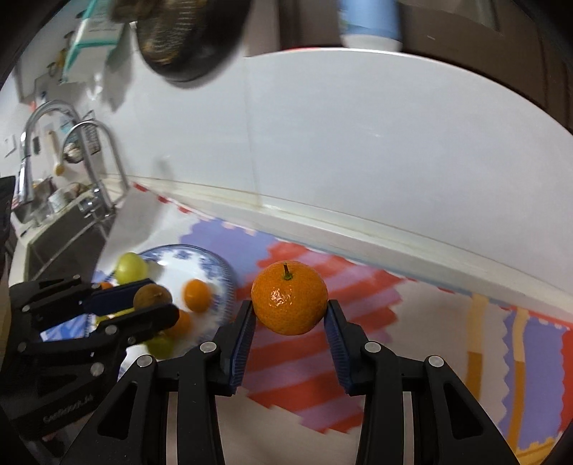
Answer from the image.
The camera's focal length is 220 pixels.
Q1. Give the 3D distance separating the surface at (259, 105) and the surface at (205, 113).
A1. 9 centimetres

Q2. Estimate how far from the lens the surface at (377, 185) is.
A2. 21 centimetres

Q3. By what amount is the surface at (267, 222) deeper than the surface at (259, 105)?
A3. 9 centimetres

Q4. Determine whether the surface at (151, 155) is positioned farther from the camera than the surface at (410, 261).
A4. yep

